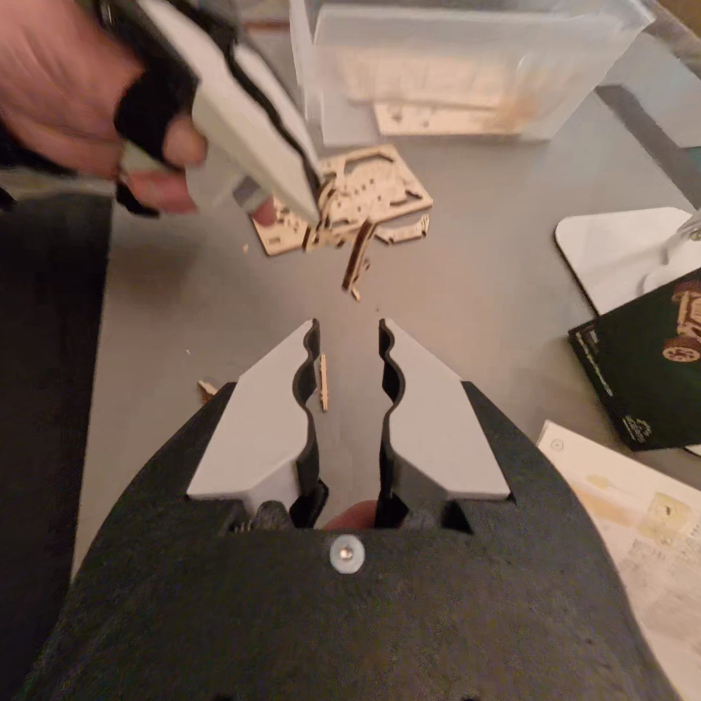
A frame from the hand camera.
<question>How far does the camera sit from pixel (314, 325)? (Unit: cm)</question>
<answer>About 12.3 cm.</answer>
<question>Please report the distance between the lens and pixel (14, 535). (Unit: cm)</question>
<answer>Around 16.5 cm.</answer>
<question>Checking: how far is pixel (17, 492) from my camera right now? (Unit: cm)</question>
<answer>Somewhere near 17.2 cm.</answer>
<question>How far does pixel (655, 135) sit from pixel (64, 25)? (Unit: cm)</question>
<answer>56.1 cm</answer>
<question>Give the depth of pixel (64, 25) relative to the camera. (Unit: cm)</question>
<answer>It's 12.3 cm away.</answer>
<question>I'm trying to tell which is farther from the camera, pixel (572, 253) or pixel (655, 135).</question>
<answer>Looks like pixel (655, 135).</answer>
<question>From the camera, how far is pixel (1, 579)? (Unit: cm)</question>
<answer>Its depth is about 15.8 cm.</answer>
